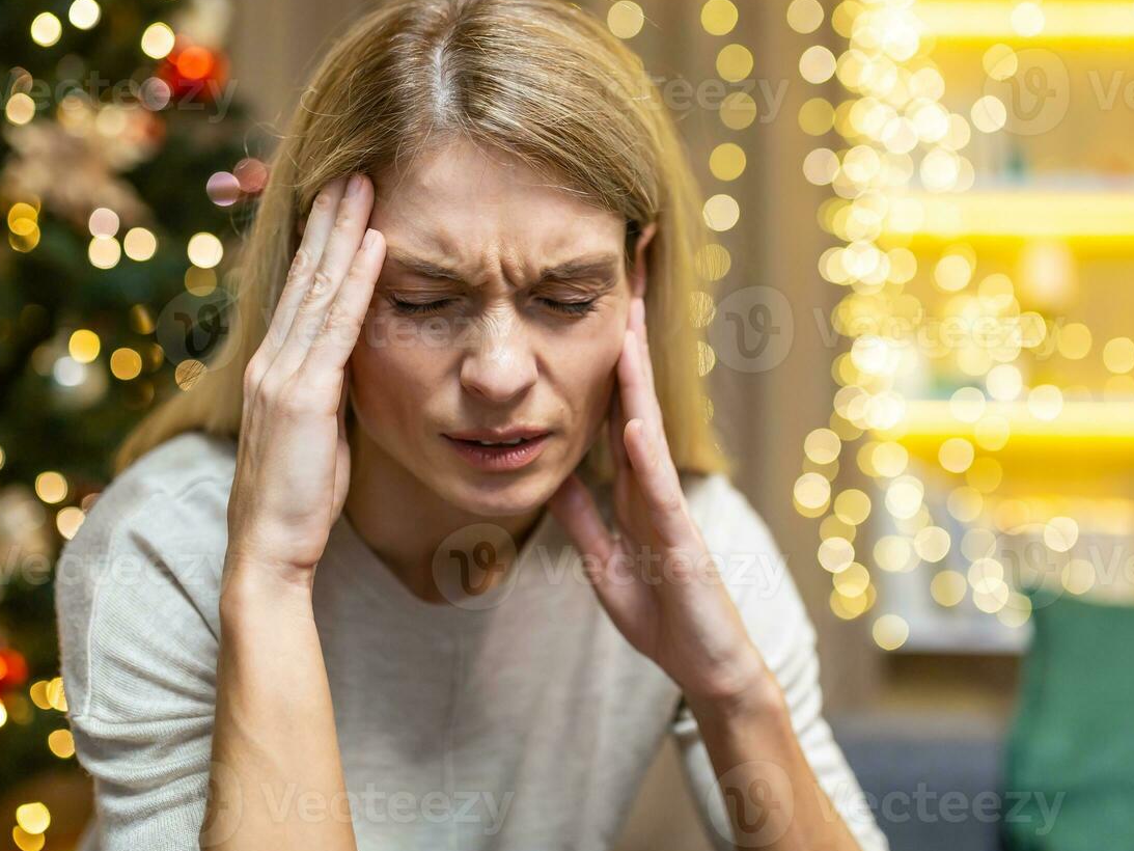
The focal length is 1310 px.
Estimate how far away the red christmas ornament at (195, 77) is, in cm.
219.7
